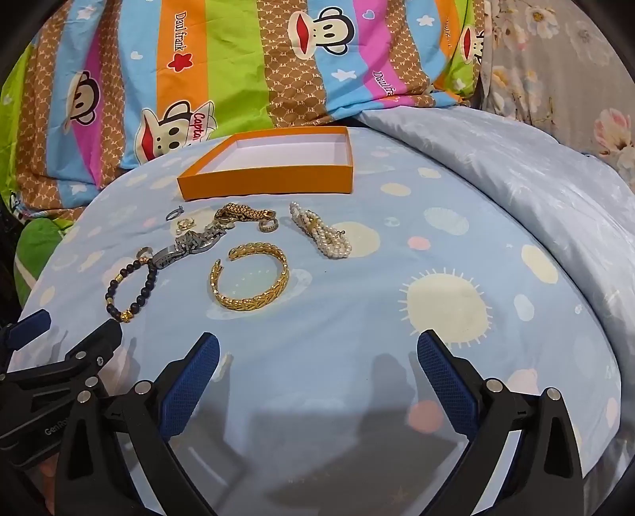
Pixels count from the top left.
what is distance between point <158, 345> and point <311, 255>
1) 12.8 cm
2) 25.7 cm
1)
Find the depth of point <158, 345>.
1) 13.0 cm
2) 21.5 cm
1)
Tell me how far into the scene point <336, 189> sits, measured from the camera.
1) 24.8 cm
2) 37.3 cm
1)
